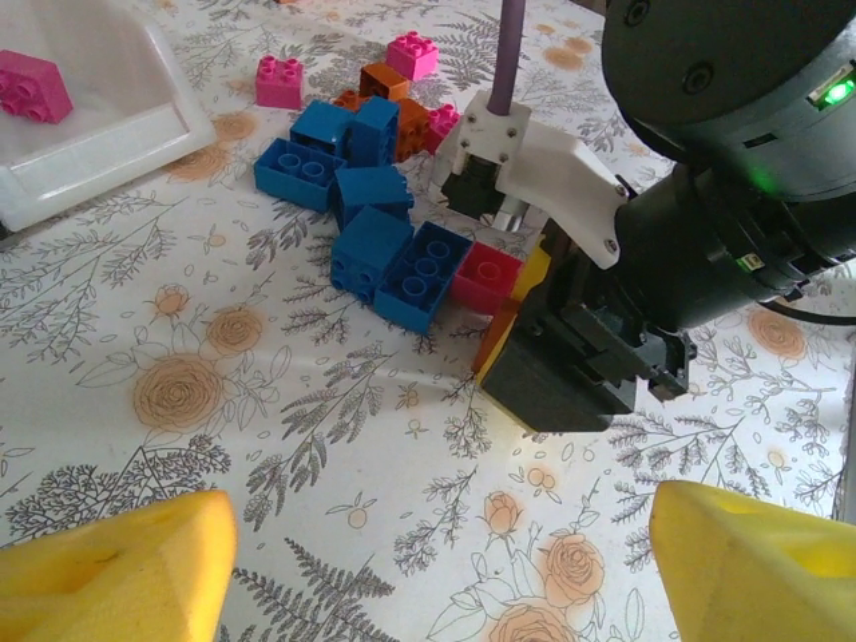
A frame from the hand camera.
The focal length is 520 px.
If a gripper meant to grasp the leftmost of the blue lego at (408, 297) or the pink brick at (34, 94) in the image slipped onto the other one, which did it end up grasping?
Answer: The blue lego
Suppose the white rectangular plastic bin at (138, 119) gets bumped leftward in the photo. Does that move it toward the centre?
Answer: No
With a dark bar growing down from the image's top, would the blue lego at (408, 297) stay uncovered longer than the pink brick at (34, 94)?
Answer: Yes
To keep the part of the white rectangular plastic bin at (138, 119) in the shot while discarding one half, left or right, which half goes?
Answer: Right
